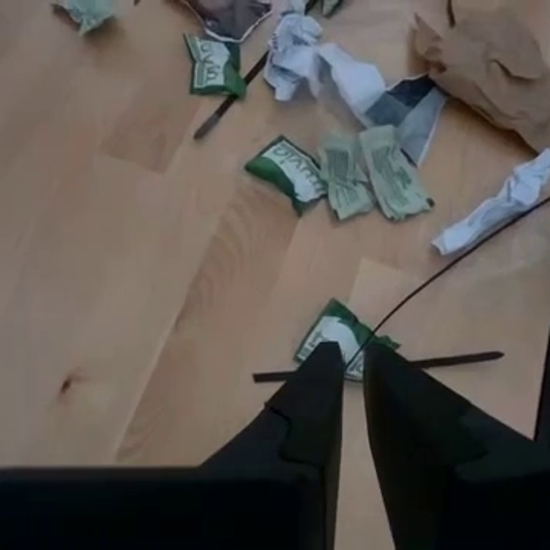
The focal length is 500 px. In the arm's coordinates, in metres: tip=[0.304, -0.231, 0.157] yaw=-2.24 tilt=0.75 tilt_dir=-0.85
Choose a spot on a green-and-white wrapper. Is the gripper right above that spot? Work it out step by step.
Green-and-white wrapper: at (284, 167)
Going straight down, the gripper lands at: (281, 430)
Gap right in the image ≈ -0.002 m
Gap up in the image ≈ 0.150 m
Image right, in the arm's axes = (cos(yaw), sin(yaw)) = (cos(-2.24), sin(-2.24)) = (-0.620, -0.784)
Image up, in the arm's axes = (-sin(yaw), cos(yaw)) = (0.784, -0.620)
Move = gap right * image right + gap up * image up = -0.002 * (-0.620, -0.784) + 0.150 * (0.784, -0.620) = (0.119, -0.091) m
New position = tip + move = (0.304, -0.231) + (0.119, -0.091) = (0.423, -0.322) m
Length of the move = sqrt(0.119^2 + (-0.091)^2) = 0.150 m
Lined up (within 0.02 m)? 0.150 >= 0.02, so no
